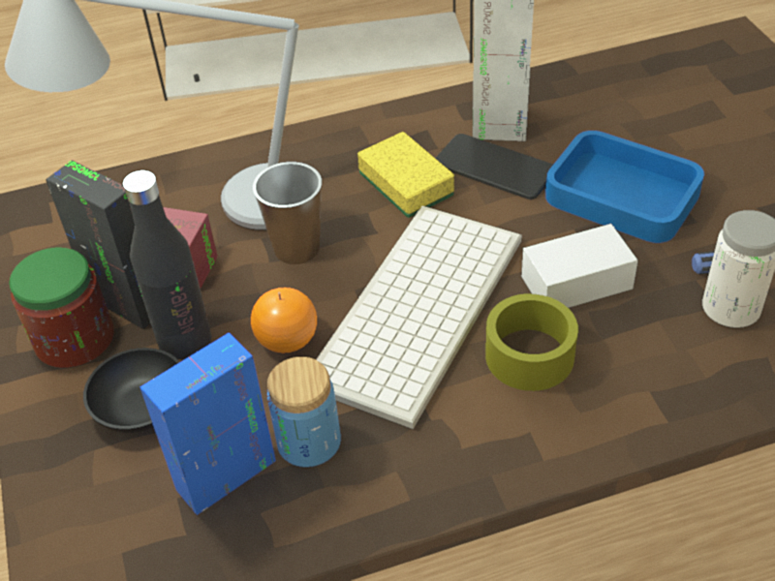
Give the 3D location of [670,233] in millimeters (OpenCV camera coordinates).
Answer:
(333, -67, 1234)

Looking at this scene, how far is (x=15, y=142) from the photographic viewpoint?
9.061ft

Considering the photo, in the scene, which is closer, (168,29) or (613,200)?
(613,200)

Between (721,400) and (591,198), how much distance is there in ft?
0.978

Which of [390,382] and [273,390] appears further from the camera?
[390,382]

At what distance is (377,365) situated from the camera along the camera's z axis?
1.112 metres

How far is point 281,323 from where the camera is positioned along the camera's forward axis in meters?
1.103

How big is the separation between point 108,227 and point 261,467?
11.42 inches

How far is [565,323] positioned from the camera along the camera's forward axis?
110.7cm

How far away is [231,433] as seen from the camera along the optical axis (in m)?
0.975

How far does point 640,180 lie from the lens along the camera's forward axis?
1.313 metres

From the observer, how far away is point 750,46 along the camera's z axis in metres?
1.505

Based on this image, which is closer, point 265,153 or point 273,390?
point 273,390

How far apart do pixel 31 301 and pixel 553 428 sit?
0.548 metres

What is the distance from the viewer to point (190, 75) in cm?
292.0

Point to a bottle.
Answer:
(165,272)

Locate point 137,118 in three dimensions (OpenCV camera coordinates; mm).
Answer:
(-671, -461, 2809)

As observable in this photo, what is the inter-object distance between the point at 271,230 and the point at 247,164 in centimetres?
20.3
